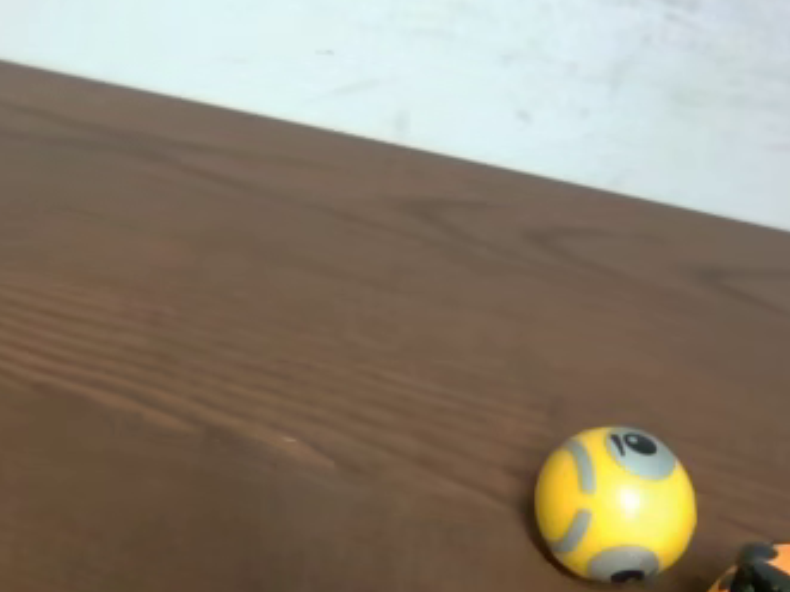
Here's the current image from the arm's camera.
### Would panning the wrist camera slightly left bring the ball nearer the image centre?
No

### Suppose the image is mirrored across its horizontal midline. Is the ball then right or left of centre?
Right

